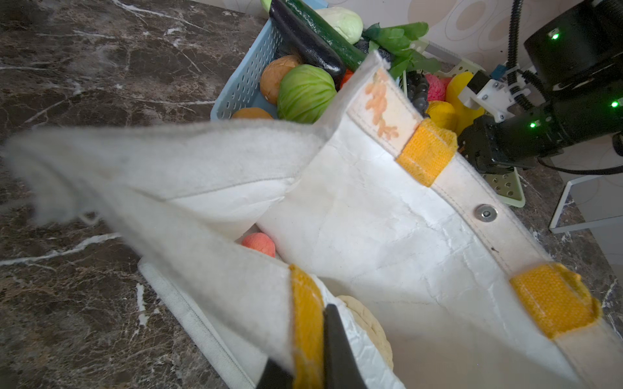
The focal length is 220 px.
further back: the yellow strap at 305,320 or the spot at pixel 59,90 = the spot at pixel 59,90
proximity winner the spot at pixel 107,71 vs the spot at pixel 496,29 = the spot at pixel 107,71
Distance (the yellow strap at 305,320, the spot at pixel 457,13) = 68.8 centimeters
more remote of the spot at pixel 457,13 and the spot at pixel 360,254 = the spot at pixel 457,13
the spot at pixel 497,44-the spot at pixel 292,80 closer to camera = the spot at pixel 292,80
